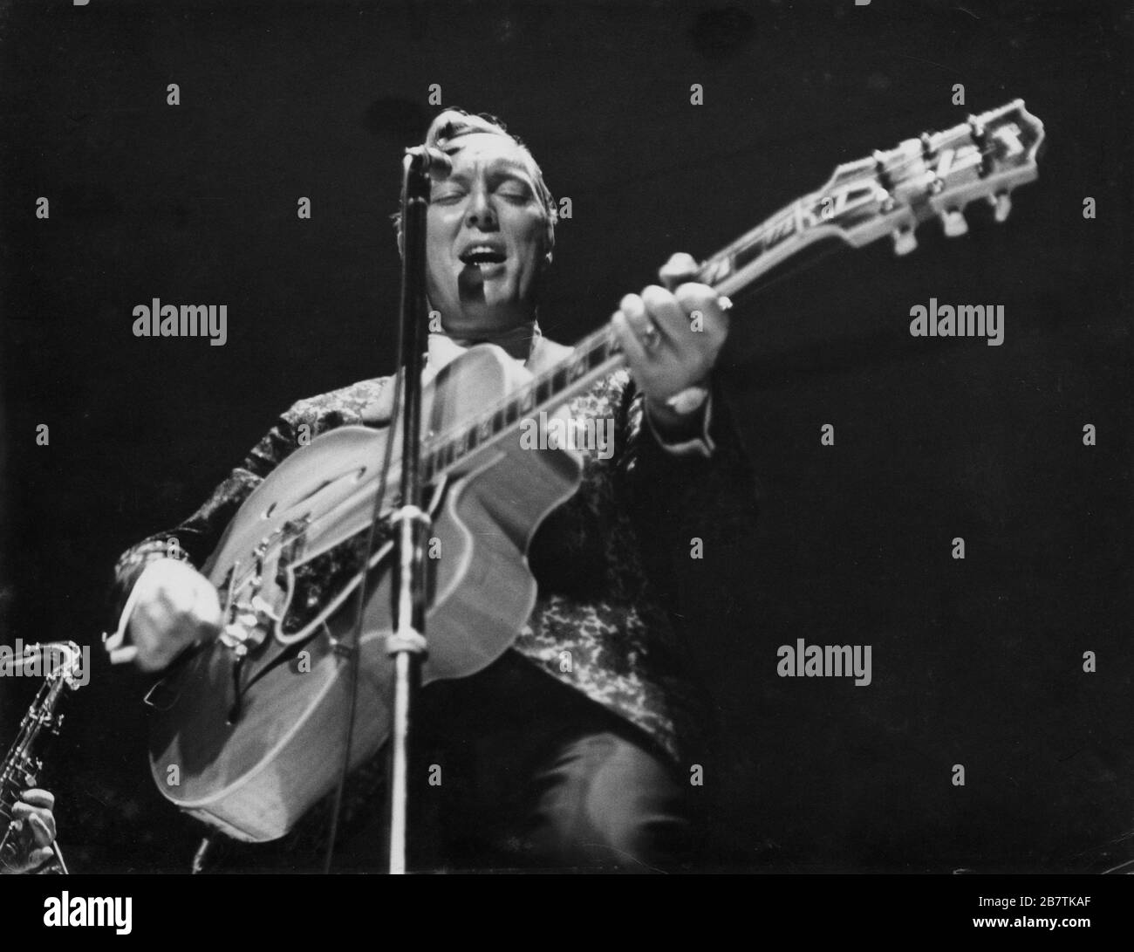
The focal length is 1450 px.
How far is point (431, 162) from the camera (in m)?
2.266
